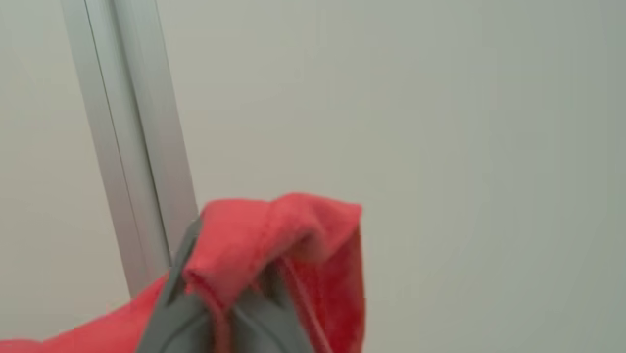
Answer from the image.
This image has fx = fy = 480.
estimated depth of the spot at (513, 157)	34 cm
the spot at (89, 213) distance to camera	35 cm
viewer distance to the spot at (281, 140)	34 cm
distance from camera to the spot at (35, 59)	34 cm
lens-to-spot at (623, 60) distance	34 cm
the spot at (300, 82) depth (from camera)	34 cm
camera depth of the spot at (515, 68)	34 cm
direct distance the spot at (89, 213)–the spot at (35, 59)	13 cm
